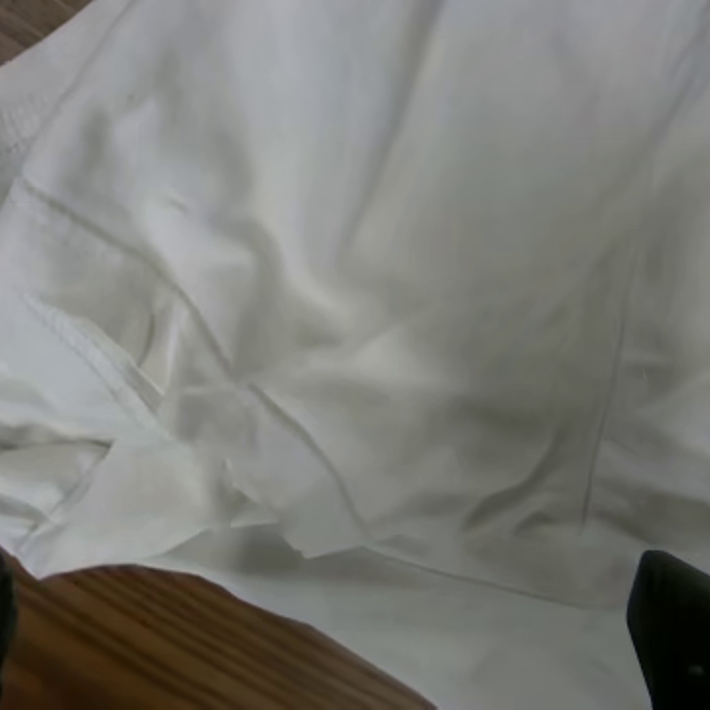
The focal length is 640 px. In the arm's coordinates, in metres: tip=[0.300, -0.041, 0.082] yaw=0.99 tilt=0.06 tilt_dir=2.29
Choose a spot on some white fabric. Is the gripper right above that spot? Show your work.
White fabric: at (415, 296)
Going straight down, the gripper lands at: (319, 345)
Error right in the picture ≈ 0.026 m
Error up in the picture ≈ 0.015 m
Picture right, in the arm's axes = (cos(yaw), sin(yaw)) = (cos(0.99), sin(0.99)) = (0.549, 0.836)
Picture up, in the arm's axes = (-sin(yaw), cos(yaw)) = (-0.836, 0.549)
Move = error right × picture right + error up × picture up = 0.026 × (0.549, 0.836) + 0.015 × (-0.836, 0.549) = (0.002, 0.030) m
New position = tip + move = (0.300, -0.041) + (0.002, 0.030) = (0.302, -0.011) m
Length of the move = √(0.002² + 0.030²) = 0.030 m
Lined up (within 0.02 m)? 0.030 ≥ 0.02, so no
